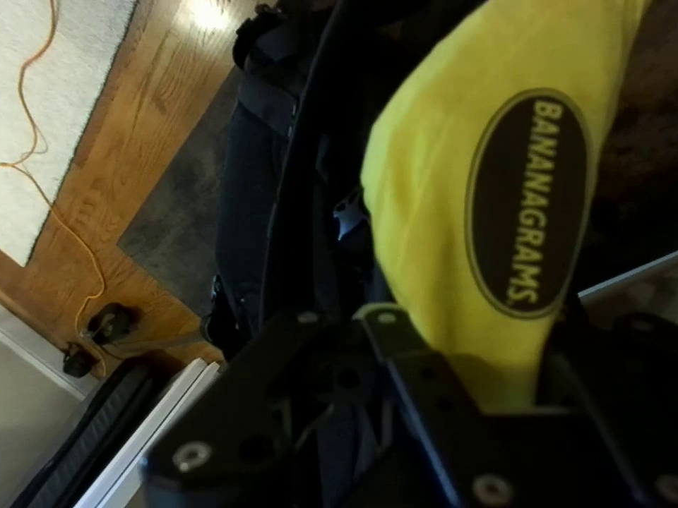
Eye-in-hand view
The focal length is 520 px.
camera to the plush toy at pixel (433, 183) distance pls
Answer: 0.1 m
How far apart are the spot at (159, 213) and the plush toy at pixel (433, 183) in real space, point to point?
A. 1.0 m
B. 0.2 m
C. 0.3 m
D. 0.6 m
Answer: D. 0.6 m
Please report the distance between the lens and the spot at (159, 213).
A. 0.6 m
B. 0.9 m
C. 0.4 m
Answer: A. 0.6 m
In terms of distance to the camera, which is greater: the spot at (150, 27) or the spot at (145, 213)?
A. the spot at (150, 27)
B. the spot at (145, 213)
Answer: A. the spot at (150, 27)
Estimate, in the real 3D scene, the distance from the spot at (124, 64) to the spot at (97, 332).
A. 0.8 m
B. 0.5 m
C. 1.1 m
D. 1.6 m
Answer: D. 1.6 m
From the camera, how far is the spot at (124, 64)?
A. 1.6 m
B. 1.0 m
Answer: A. 1.6 m
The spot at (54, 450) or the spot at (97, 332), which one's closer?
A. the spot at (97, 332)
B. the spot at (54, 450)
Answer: B. the spot at (54, 450)
